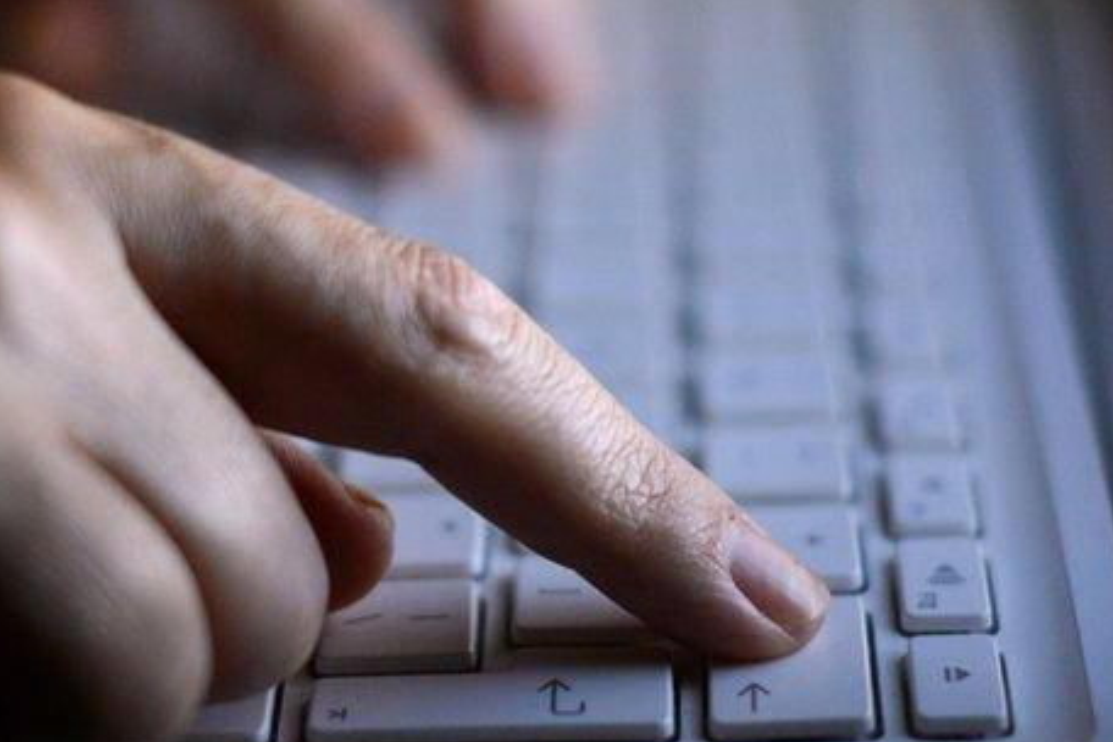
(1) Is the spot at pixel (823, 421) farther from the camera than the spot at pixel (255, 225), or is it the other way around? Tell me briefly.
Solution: Probably the spot at pixel (823, 421).
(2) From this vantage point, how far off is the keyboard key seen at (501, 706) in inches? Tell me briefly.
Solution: 12 inches, roughly.
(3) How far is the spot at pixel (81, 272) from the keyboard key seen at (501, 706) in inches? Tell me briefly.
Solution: Best guess: 2 inches.
